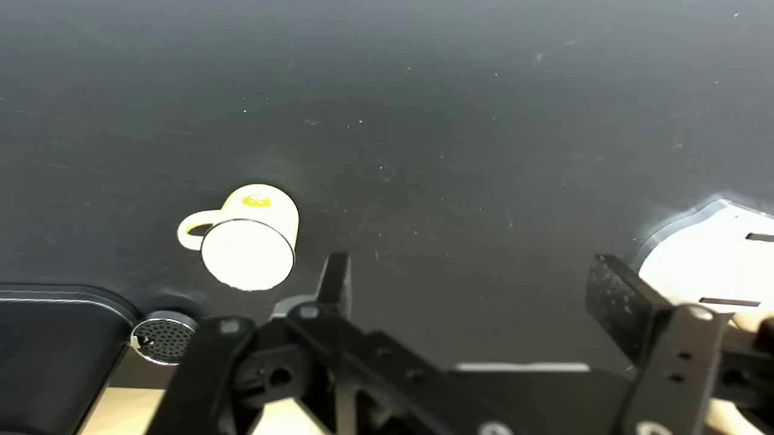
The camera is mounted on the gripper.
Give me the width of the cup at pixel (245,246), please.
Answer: 11.4cm or so.
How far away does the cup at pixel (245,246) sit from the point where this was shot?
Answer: Close to 45.3cm.
